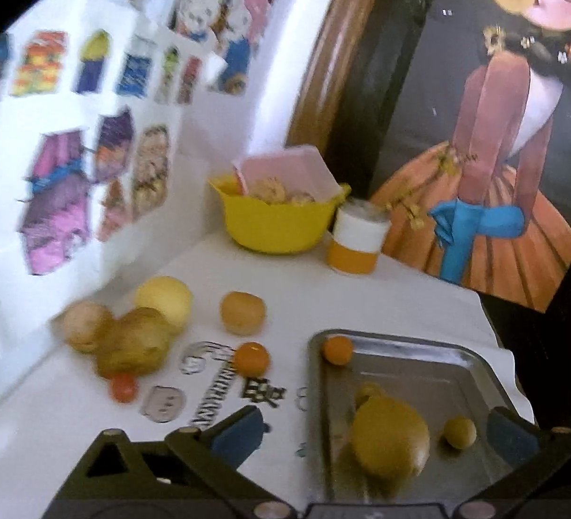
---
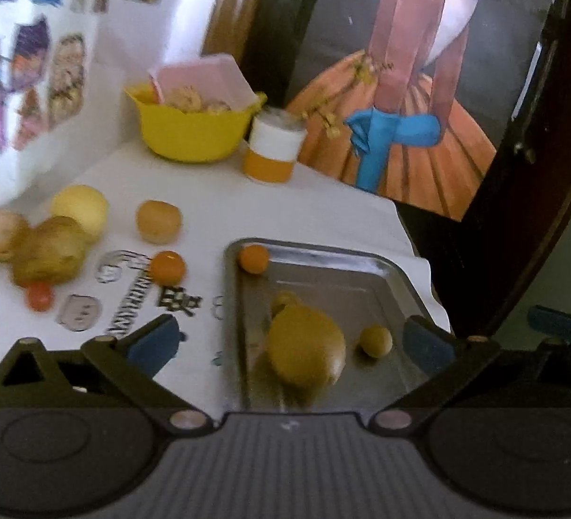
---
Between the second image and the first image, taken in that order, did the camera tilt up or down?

up

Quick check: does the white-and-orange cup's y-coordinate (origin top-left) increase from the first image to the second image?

no

